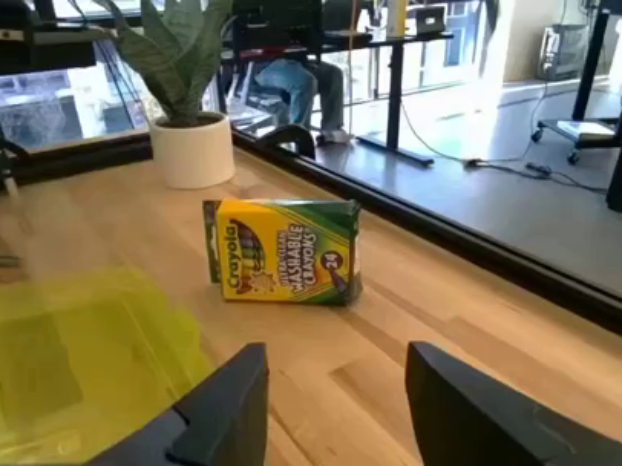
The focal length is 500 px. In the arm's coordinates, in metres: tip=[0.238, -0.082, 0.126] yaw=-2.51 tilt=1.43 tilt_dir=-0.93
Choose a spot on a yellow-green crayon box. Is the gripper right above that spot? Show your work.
Yellow-green crayon box: pixel (282, 247)
Where the gripper would land: below the image
Gap right in the image ≈ -0.026 m
Gap up in the image ≈ 0.239 m
Image right, in the arm's axes = (cos(yaw), sin(yaw)) = (cos(-2.51), sin(-2.51)) = (-0.807, -0.590)
Image up, in the arm's axes = (-sin(yaw), cos(yaw)) = (0.590, -0.807)
Move = gap right · image right + gap up · image up = -0.026 · (-0.807, -0.590) + 0.239 · (0.590, -0.807) = (0.162, -0.178) m
New position = tip + move = (0.238, -0.082) + (0.162, -0.178) = (0.400, -0.260) m
Distance to move = √(0.162² + (-0.178)²) = 0.241 m
Lined up (within 0.02 m)? 0.241 ≥ 0.02, so no
